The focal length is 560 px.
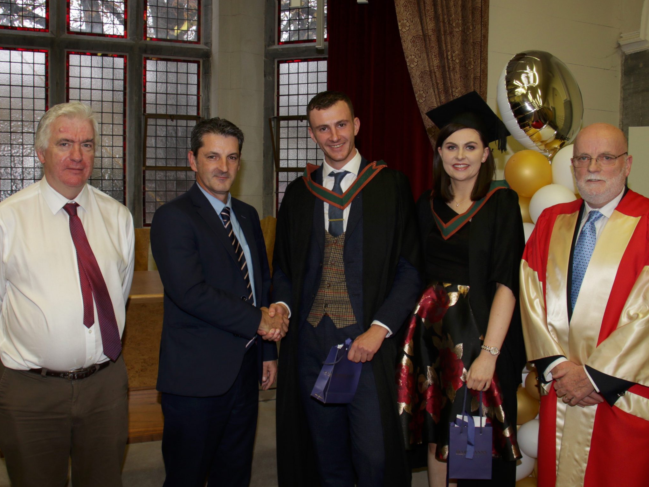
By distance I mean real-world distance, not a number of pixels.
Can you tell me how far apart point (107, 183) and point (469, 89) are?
473 cm

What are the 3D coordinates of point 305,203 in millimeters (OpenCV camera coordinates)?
(-74, -159, 2203)

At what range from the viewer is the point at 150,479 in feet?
9.41

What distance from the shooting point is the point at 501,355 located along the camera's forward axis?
207 cm

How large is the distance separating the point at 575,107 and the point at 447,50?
1.27m

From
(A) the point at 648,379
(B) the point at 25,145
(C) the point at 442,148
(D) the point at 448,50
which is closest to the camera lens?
(A) the point at 648,379

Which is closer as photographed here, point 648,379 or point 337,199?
point 648,379

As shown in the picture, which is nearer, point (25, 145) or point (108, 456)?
point (108, 456)

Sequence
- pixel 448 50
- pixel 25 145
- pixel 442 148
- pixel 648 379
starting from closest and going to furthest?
pixel 648 379 < pixel 442 148 < pixel 448 50 < pixel 25 145

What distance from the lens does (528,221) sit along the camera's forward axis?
3.01m

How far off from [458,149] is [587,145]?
0.44 meters

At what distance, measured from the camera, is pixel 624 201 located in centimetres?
185

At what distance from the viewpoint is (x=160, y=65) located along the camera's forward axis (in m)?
7.05

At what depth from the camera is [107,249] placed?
1.98 metres

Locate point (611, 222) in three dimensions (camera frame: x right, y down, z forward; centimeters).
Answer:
(96, -7, 183)

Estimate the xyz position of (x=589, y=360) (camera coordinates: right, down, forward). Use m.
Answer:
(0.87, 0.39, 1.80)

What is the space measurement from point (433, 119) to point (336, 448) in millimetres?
1331

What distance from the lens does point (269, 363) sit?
2.27 meters

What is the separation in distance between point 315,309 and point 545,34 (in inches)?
136

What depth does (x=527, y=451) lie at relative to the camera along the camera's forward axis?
245 cm

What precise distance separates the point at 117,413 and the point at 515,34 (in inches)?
152

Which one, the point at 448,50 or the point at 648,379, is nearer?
the point at 648,379

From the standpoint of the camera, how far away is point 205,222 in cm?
206
